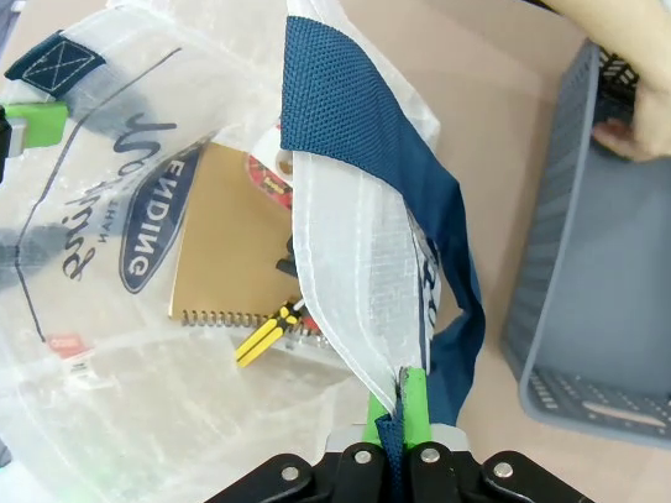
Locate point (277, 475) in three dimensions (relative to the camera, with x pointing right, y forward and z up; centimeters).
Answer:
(-1.3, 8.7, -4.8)

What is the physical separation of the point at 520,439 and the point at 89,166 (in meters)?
0.424

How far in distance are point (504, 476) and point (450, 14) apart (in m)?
0.435

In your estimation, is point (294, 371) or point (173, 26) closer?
point (173, 26)

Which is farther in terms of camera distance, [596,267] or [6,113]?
[596,267]

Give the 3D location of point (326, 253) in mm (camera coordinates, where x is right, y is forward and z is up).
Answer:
(-2, 115, -1)

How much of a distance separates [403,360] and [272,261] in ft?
0.755

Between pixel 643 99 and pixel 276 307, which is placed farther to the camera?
pixel 276 307

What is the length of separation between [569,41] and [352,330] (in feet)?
1.364

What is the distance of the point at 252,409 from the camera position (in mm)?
321

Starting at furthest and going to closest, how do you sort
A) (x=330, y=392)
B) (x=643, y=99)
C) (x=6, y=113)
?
1. (x=330, y=392)
2. (x=643, y=99)
3. (x=6, y=113)

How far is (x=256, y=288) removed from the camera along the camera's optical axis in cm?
35.0

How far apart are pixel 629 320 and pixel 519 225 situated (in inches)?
5.69

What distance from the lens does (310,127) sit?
0.345ft

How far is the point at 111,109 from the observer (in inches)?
8.69

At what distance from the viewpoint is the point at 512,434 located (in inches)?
14.75

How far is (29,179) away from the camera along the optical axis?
8.01 inches

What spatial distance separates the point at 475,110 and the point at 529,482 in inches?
14.78

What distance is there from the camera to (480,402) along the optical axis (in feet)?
1.246

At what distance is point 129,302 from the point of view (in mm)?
306

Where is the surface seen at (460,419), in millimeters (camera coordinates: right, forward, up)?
(115, 380, -155)

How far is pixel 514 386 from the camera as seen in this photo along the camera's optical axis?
37.8 centimetres

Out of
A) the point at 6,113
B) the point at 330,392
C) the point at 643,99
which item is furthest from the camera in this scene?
the point at 330,392
